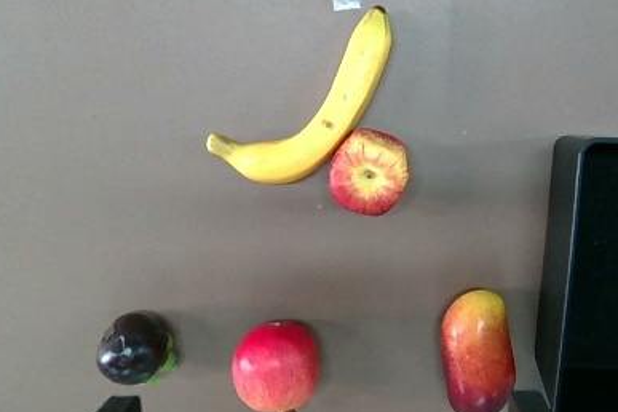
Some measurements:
Prompt: Facing the lens head-on, would the dark fruit at (136,345) be off to your left or right?
Response: right

Prompt: If this image loads line by line from the top down, which of the yellow banana or the red pomegranate appears on screen first?
Response: the yellow banana

Prompt: If a spotlight sweeping sideways lit the yellow banana first and then the red-yellow mango, which way was it moving, left or right?
Response: right

Prompt: If this image were rotated 180 degrees, which side of the gripper would the red pomegranate be on, left or right?
Response: right

Prompt: To drag a selection box from the center of the dark fruit at (136,345) to the center of the yellow banana in top-origin pixel coordinates, would the y displacement be positive or negative?
Response: negative

Prompt: If a tool must reach the dark fruit at (136,345) from the side facing the yellow banana, is that left or right, from the camera's view?
Response: right

